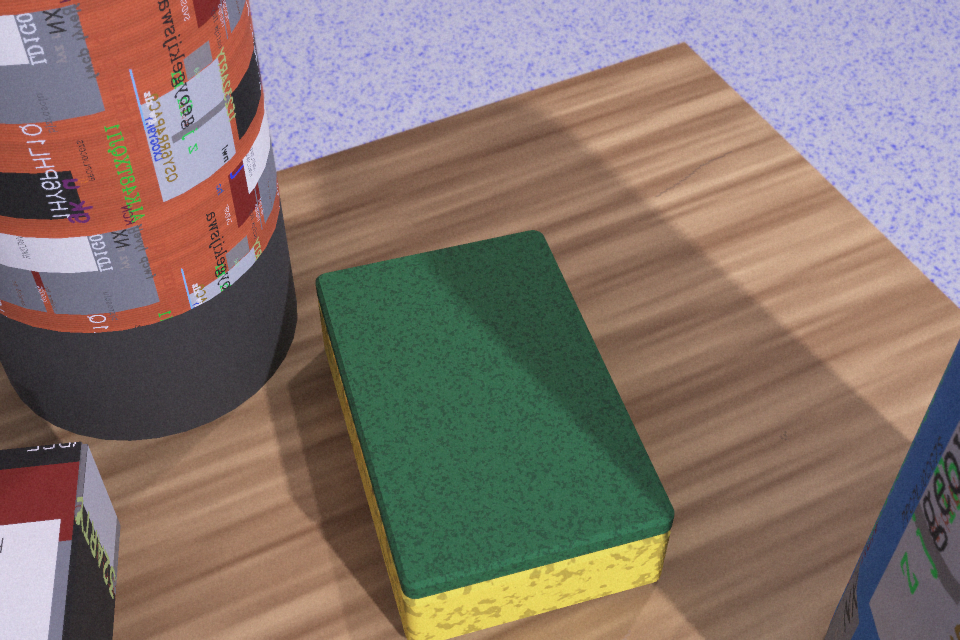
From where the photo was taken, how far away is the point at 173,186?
0.806 feet

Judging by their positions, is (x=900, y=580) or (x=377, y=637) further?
(x=377, y=637)

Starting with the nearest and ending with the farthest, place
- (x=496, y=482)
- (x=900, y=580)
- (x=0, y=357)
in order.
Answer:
(x=900, y=580)
(x=496, y=482)
(x=0, y=357)

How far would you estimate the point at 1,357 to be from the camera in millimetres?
293

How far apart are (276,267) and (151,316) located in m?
0.038

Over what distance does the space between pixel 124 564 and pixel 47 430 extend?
0.148 ft

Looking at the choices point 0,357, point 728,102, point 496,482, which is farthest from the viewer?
point 728,102

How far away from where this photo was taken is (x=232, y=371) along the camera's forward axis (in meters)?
0.293

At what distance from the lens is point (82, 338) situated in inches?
10.54

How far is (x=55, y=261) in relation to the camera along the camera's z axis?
0.249 m

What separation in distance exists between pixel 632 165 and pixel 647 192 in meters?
0.012

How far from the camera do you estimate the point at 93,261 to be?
25.0cm

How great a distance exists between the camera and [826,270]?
335mm

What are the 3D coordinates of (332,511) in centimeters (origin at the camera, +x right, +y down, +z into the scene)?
(-3.4, 4.4, 28.3)

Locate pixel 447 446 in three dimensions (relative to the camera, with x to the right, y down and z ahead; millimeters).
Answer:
(-7, 27, 262)

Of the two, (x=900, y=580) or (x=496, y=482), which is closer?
(x=900, y=580)

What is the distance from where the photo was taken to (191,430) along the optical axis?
29.8 cm

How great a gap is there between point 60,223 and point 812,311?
19.1 centimetres

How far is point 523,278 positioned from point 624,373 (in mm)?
39

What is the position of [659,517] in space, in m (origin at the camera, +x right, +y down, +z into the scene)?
(0.037, 0.040, 0.250)

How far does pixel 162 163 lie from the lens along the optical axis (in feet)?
0.788

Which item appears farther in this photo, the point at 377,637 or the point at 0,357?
the point at 0,357

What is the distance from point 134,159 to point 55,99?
2.1 centimetres
